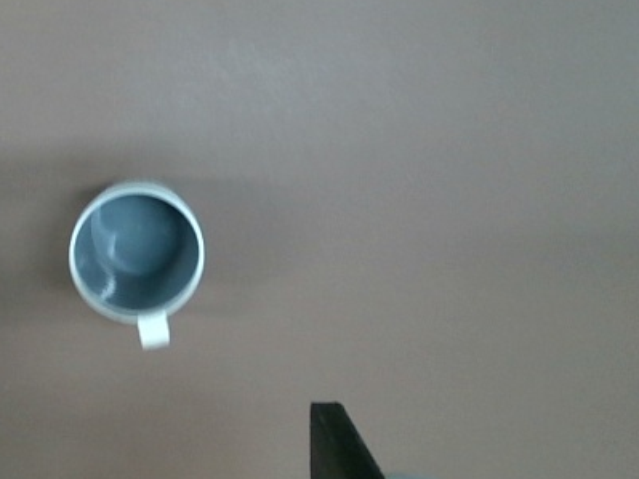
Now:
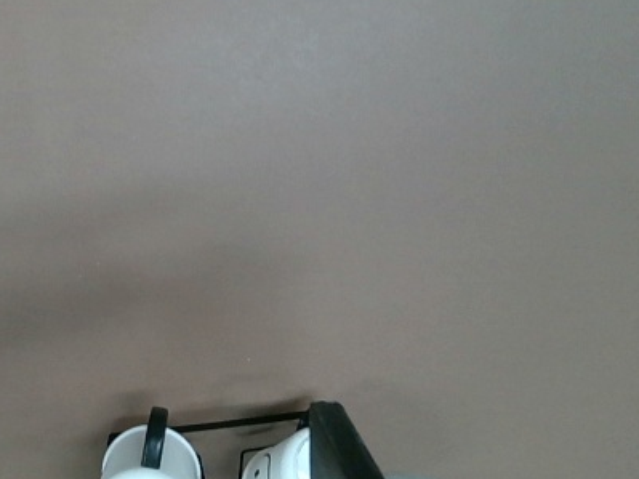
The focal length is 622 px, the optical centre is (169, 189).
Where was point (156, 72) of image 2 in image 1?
[105, 151]
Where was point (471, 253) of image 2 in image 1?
[472, 419]
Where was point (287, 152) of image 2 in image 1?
[262, 273]
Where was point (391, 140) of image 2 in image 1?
[393, 271]
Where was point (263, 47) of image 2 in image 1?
[248, 136]
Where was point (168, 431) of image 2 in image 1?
out of view
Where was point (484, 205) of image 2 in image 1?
[494, 363]
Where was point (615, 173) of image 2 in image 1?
out of view
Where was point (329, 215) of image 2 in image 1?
[304, 356]
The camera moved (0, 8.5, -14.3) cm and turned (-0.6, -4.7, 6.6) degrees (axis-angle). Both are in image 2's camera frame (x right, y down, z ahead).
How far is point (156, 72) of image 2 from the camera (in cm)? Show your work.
Same point in image 1: (105, 151)
Lens distortion: small
With the camera's turn undone = (105, 151) rotated by (0.6, 4.7, -6.6) degrees = (152, 149)
Parallax in y = 149 - 72 = 77 px
Pixels from centre = 149 - 189 = -40 px
Depth = (focal length × move down - pixels from centre × move ahead) / parallax = (622 × 8.5 - (-40) × (-14.3)) / 77 = (5287 - 572) / 77 = 4715 / 77 = 61.2 cm
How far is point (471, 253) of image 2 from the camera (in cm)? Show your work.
Same point in image 1: (472, 419)
Lens distortion: small
With the camera's turn undone = (472, 419) rotated by (0.6, 4.7, -6.6) degrees = (562, 381)
Parallax in y = 381 - 253 = 128 px
Pixels from centre = 381 - 189 = 192 px
Depth = (focal length × move down - pixels from centre × move ahead) / parallax = (622 × 8.5 - 192 × (-14.3)) / 128 = (5287 - (-2745.6)) / 128 = 8032.6 / 128 = 62.8 cm
